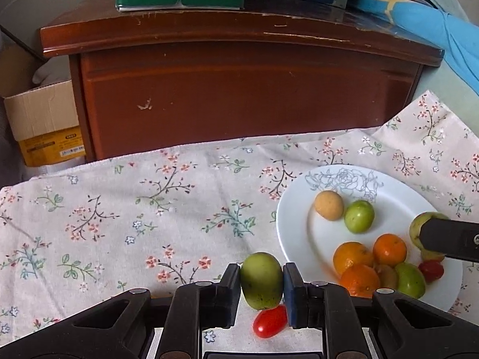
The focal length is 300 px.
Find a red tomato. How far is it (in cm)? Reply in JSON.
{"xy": [431, 269], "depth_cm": 24.9}
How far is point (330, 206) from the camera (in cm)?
28.3
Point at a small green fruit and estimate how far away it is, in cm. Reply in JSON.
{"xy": [360, 216], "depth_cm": 27.4}
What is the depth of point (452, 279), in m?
0.253
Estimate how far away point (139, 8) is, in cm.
20.6
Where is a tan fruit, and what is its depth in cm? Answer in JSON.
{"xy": [328, 205], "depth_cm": 28.4}
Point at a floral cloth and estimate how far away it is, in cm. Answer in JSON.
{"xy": [122, 210], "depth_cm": 27.0}
